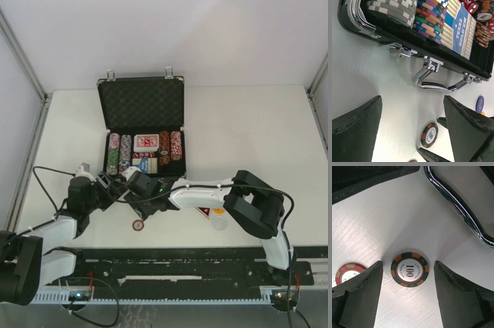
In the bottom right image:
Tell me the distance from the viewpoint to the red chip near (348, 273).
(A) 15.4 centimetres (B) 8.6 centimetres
A
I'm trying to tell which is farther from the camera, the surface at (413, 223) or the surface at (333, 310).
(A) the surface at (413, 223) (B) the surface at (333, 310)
A
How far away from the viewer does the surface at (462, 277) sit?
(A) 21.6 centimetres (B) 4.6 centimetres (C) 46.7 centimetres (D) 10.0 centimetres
D
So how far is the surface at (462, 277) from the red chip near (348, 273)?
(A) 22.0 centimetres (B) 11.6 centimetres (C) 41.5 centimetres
B
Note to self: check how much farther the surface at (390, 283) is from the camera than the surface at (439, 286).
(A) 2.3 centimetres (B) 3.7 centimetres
B
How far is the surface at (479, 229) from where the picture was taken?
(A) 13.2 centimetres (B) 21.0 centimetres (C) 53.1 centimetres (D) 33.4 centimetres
A
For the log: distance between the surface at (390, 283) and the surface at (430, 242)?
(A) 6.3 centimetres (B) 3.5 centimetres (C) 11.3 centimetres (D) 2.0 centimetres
A
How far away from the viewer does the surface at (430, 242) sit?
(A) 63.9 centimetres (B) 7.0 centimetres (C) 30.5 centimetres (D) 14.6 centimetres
D
